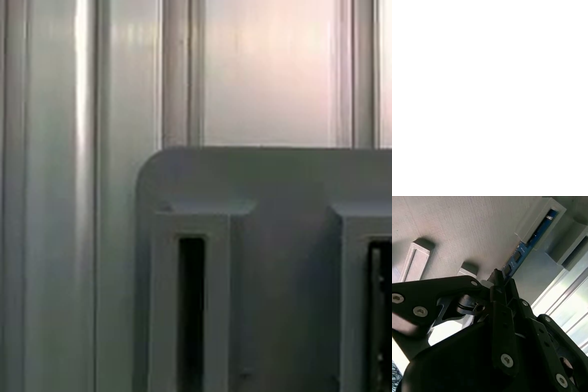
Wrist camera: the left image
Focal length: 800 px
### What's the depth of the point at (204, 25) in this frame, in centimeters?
18.2 cm.

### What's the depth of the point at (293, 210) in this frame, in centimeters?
17.2 cm.

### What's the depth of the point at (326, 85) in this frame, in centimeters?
17.7 cm.

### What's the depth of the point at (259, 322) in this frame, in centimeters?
17.2 cm.

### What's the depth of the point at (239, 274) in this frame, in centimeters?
16.4 cm.

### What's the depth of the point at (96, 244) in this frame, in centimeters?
18.5 cm.

